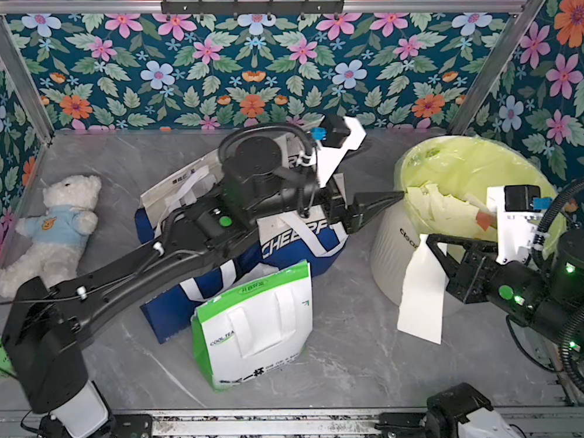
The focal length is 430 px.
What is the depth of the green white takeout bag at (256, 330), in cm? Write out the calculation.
Edge pixels: (199, 353), (313, 306)
Real span ≈ 20.6 cm
Span in the image = √((313 − 199)² + (353 − 306)²) = 123 px
Distance = focal length × real span ÷ span in the image = 430 × 20.6 ÷ 123 = 72.0 cm
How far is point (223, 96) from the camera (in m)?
1.17
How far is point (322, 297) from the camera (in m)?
0.93
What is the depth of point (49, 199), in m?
0.97
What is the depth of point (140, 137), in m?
1.23
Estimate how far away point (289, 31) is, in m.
1.03
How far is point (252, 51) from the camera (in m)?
1.07
